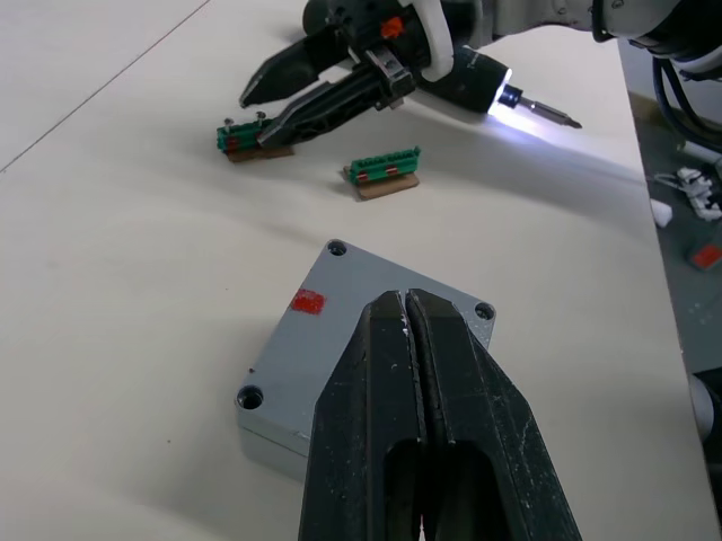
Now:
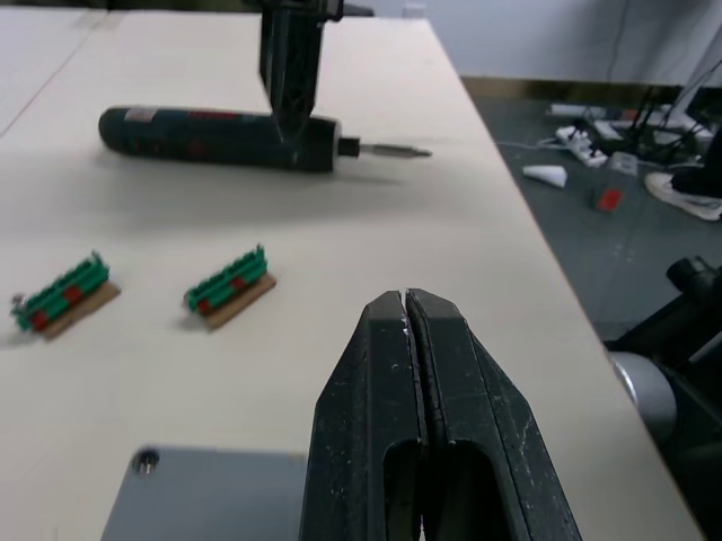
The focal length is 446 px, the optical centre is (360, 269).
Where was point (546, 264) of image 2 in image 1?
[656, 256]
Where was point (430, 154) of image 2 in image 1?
[579, 127]
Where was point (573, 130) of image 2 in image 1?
[698, 174]
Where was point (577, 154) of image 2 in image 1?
[691, 200]
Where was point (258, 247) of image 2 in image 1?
[416, 149]
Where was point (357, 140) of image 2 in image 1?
[520, 91]
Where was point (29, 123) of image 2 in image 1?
out of view
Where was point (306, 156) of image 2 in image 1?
[471, 91]
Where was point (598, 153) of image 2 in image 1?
[714, 207]
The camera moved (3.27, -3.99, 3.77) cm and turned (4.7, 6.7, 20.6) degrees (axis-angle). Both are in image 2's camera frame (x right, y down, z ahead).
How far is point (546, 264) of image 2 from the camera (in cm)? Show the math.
Match in image 1: (656, 256)
Lens distortion: small
Corrected for the turn = (656, 256) rotated by (-4.7, -6.7, -20.6) degrees = (570, 204)
Disparity in y = 204 - 264 = -60 px
Pixels from centre = 204 - 269 = -65 px
Depth = (focal length · move down - pixels from centre · move ahead) / disparity = (446 · (-3.99) - (-65) · 3.77) / (-60) = (-1779.54 - (-245.05)) / (-60) = -1534.49 / (-60) = 25.6 cm
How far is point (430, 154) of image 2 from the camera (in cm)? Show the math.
Match in image 1: (579, 127)
Lens distortion: small
Corrected for the turn = (579, 127) rotated by (-4.7, -6.7, -20.6) degrees = (461, 117)
Disparity in y = 117 - 154 = -37 px
Pixels from centre = 117 - 269 = -152 px
Depth = (focal length · move down - pixels from centre · move ahead) / disparity = (446 · (-3.99) - (-152) · 3.77) / (-37) = (-1779.54 - (-573.04)) / (-37) = -1206.5 / (-37) = 32.6 cm
